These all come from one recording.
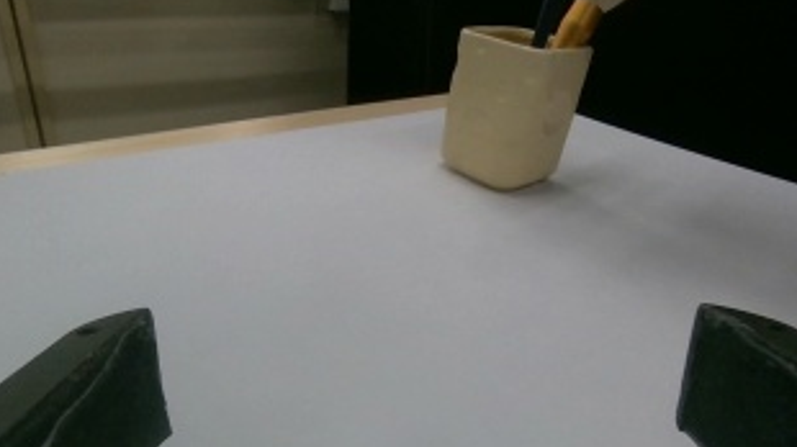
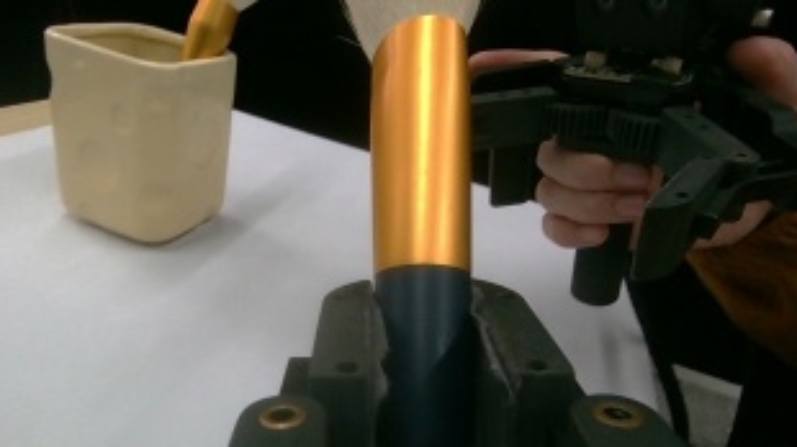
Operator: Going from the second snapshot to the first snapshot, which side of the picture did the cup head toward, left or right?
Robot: right
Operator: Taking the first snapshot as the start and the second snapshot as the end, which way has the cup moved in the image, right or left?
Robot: left
